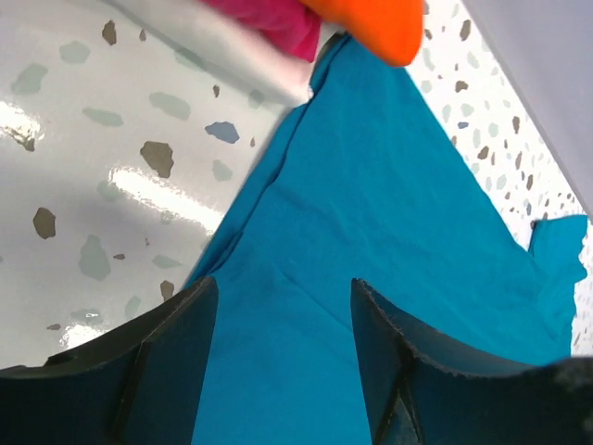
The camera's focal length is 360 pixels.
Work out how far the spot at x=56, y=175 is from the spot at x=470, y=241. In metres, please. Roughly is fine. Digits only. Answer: 0.34
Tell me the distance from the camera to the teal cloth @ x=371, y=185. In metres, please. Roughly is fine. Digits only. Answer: 0.27
